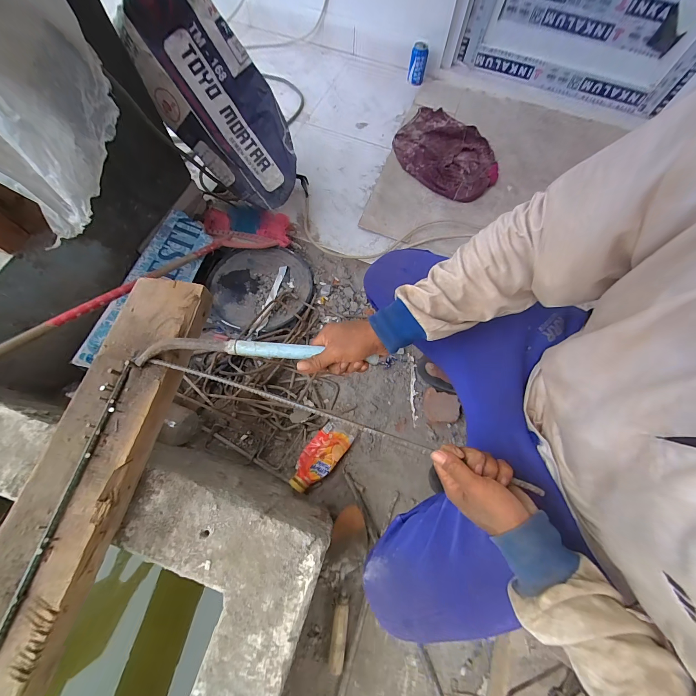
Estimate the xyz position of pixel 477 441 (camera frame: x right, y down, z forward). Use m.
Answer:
(0.192, 0.138, 0.445)

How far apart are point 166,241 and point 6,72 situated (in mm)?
519

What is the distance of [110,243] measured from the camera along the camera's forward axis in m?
0.709

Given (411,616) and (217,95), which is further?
(217,95)

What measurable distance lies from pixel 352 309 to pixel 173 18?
682 mm

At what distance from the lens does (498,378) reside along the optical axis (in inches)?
18.56

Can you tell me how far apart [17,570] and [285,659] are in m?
0.324

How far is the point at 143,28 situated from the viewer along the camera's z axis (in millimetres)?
576

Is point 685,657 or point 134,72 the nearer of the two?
point 685,657

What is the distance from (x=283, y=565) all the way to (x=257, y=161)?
2.676 feet

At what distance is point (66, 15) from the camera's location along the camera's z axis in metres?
0.337

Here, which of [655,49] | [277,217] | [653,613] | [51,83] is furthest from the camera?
[655,49]

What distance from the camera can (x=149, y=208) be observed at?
77.9 centimetres

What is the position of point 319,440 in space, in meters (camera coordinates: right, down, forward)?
(-0.065, 0.215, 0.701)

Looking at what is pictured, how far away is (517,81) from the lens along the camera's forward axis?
48.91 inches

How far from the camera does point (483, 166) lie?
1.040 meters

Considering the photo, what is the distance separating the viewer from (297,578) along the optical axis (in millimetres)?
393

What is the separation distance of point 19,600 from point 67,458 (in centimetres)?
14.7

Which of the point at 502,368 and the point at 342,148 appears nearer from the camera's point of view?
the point at 502,368

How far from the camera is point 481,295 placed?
14.64 inches

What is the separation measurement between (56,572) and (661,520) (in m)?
0.587

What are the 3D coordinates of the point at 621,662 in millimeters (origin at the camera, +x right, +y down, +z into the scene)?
(226, 260, 249)

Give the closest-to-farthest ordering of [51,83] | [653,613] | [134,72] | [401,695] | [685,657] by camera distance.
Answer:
[685,657] < [653,613] < [51,83] < [401,695] < [134,72]
